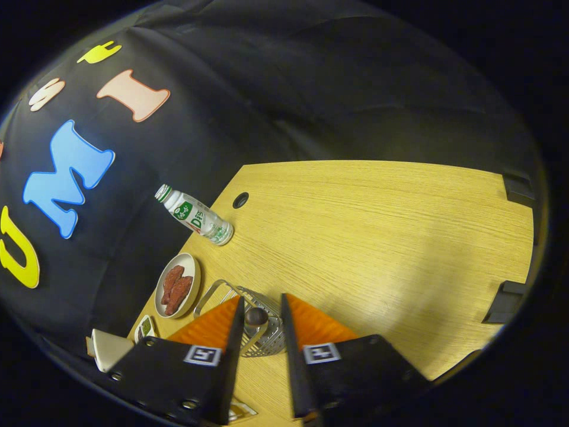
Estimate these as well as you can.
**If I'm looking through this camera, how far away is the pale wood-grain tabletop located at 383,237? [cm] No need to be exact.**
21 cm

**Can you measure the pale wood-grain tabletop located at 383,237 to pixel 274,174? [cm] No need to be exact.**
32 cm

**Compute the depth of the small white plastic drink bottle located at 194,214 in camera coordinates. [cm] No need to be exact.**
34 cm

**From where this photo was taken, how far away is pixel 173,289? [cm] No need to be exact.**
38 cm

**Camera distance of pixel 118,161? [cm] No need to be exact.**
42 cm

**If you stretched a string from pixel 364,309 straight to pixel 374,330, how long would it be? [cm] No need to be exact.**
3 cm

